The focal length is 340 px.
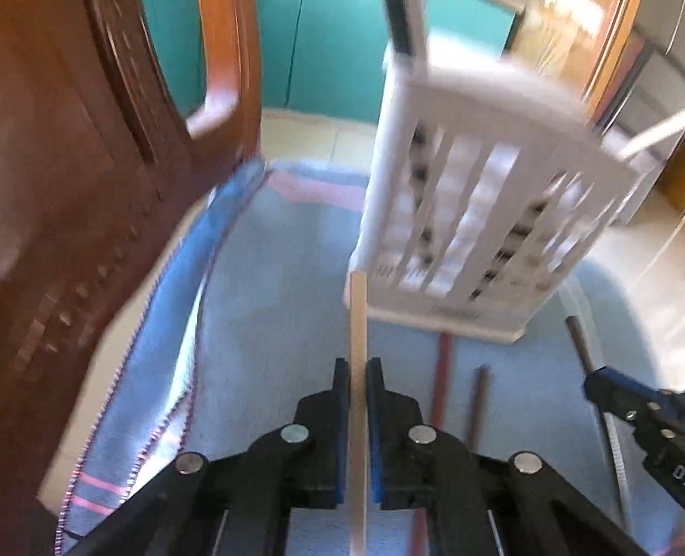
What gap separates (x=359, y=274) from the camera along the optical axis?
15.5 cm

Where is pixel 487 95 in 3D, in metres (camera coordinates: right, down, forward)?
(0.060, -0.077, 0.118)

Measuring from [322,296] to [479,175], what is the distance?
0.407 feet

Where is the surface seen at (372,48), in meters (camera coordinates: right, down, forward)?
(0.109, -0.919, 1.133)

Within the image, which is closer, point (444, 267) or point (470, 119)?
point (470, 119)

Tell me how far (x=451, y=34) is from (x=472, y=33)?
0.09m

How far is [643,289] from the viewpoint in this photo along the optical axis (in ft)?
3.66

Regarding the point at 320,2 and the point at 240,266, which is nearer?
the point at 240,266

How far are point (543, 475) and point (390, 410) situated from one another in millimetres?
48

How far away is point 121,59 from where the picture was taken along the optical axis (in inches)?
3.23

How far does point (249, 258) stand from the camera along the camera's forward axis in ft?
0.71

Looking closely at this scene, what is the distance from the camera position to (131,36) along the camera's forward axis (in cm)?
8.1

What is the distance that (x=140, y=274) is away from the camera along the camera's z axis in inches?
4.64

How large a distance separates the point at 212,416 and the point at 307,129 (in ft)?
4.60

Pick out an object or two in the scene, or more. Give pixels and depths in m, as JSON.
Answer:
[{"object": "white slotted basket", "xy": [481, 194], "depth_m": 0.156}, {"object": "pale chopstick", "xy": [358, 315], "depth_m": 0.141}]

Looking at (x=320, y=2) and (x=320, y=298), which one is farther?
(x=320, y=2)

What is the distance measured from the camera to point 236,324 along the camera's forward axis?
188 mm

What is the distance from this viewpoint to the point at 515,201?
0.508 ft
